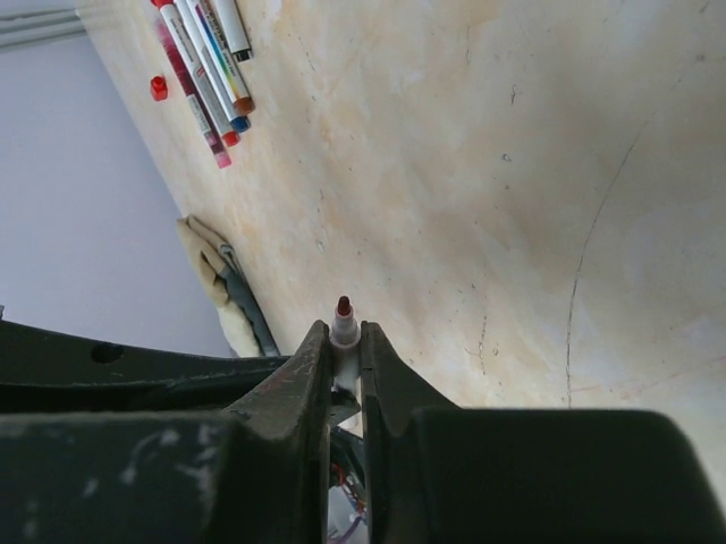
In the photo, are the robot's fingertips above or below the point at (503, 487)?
above
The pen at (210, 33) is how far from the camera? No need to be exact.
approx. 250 millimetres
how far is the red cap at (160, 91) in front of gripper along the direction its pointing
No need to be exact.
approx. 327 millimetres
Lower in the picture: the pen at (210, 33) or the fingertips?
the fingertips
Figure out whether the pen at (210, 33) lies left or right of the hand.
left
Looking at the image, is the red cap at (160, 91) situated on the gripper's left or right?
left
